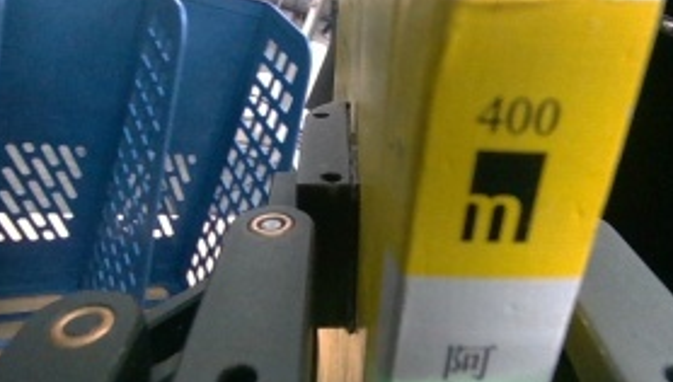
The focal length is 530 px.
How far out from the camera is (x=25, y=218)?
15.48 inches

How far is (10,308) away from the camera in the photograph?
41.3 cm

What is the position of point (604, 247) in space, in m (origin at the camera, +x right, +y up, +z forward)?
(0.038, -0.008, 0.073)

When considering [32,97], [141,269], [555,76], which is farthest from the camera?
[32,97]

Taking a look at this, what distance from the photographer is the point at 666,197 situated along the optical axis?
1.235 m

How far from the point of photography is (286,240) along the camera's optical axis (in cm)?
7.5

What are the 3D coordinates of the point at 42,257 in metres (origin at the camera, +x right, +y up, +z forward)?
(-0.228, -0.051, 0.420)

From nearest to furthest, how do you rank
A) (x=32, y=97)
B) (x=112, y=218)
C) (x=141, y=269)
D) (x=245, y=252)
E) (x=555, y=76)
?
1. (x=555, y=76)
2. (x=245, y=252)
3. (x=141, y=269)
4. (x=32, y=97)
5. (x=112, y=218)

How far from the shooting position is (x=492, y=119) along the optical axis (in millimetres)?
47

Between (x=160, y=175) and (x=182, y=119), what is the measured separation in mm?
119

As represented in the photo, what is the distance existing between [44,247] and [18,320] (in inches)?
2.18

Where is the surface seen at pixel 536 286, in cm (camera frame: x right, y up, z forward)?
(2.1, -1.0, 5.5)

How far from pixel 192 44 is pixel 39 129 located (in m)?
0.116

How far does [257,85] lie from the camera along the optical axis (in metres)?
0.383

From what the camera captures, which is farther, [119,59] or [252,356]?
[119,59]

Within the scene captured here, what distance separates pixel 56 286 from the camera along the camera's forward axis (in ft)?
1.452

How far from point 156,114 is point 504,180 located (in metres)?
0.289

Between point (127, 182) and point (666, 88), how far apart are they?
130.2 cm

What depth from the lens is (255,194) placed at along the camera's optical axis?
1.252 feet

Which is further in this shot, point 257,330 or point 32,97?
point 32,97

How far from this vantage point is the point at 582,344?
61 millimetres

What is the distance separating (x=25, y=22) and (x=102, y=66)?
0.051 m
